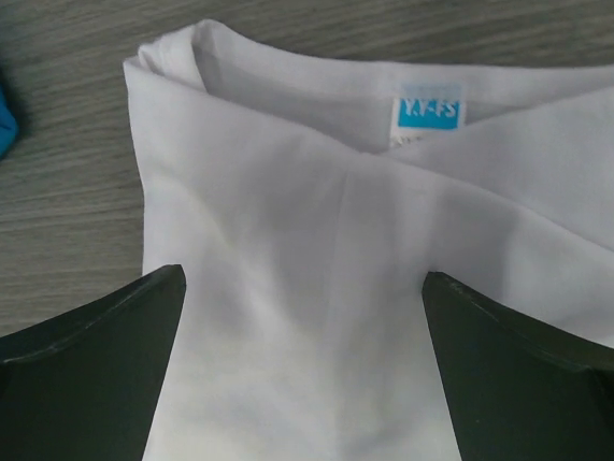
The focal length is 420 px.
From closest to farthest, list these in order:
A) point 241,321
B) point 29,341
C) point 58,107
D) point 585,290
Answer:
point 29,341
point 585,290
point 241,321
point 58,107

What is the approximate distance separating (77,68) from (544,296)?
208 mm

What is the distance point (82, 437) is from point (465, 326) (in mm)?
92

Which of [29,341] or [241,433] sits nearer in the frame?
[29,341]

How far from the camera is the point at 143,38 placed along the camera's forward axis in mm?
174

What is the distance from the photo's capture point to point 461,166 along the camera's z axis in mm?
143

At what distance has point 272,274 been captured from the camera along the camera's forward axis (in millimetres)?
159

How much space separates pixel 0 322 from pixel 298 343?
0.167 metres

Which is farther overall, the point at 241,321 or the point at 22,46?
the point at 22,46

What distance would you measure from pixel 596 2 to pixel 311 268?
0.409 ft

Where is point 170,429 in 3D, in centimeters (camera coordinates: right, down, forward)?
(-5.9, 8.5, 18.0)

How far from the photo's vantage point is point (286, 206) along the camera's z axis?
0.507 ft

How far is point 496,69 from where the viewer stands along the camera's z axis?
139 millimetres

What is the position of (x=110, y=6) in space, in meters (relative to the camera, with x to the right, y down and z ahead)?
(-0.083, -0.095, 0.176)

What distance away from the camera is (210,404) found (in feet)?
0.571

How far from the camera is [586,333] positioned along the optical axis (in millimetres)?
136

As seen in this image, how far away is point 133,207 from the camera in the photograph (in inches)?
7.30

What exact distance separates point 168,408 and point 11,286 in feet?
0.355

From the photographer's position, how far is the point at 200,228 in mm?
165

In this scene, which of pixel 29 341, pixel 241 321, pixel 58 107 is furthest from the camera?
pixel 58 107

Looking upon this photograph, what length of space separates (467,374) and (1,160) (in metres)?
0.224

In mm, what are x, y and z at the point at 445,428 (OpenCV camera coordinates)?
(51, 73, 154)

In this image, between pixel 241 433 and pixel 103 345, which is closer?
pixel 103 345
